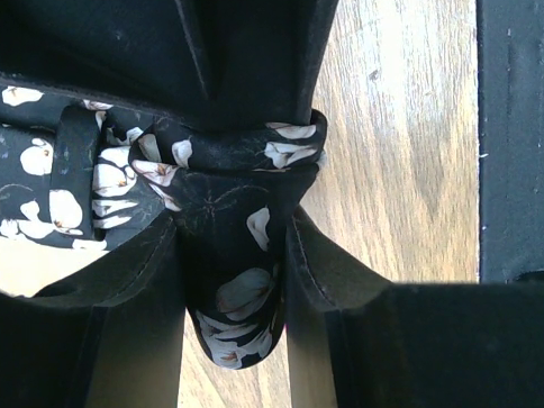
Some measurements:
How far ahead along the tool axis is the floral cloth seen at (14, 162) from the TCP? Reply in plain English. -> To be level with the floral cloth, the gripper must still advance 9 mm.
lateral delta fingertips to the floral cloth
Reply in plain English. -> The side offset from the fingertips to the floral cloth works out to 75 mm left.
